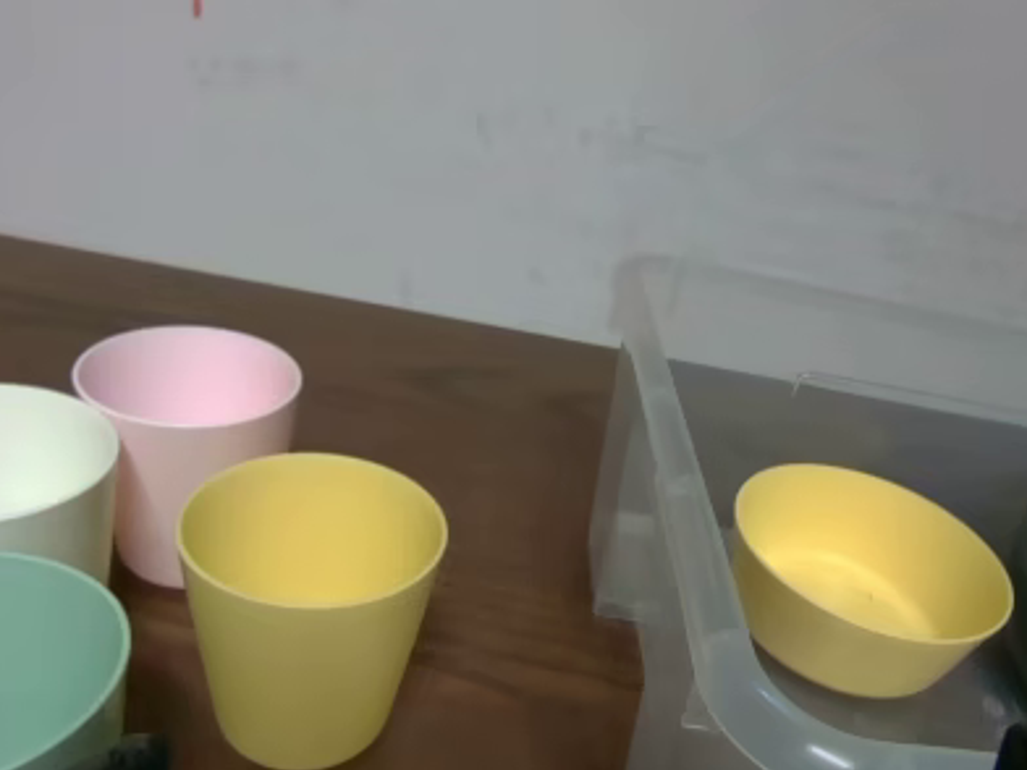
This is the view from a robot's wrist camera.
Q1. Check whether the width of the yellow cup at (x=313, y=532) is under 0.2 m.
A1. Yep

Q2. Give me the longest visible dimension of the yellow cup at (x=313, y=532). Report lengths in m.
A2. About 0.099 m

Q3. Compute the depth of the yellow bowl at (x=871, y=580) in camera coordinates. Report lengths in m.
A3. About 0.409 m

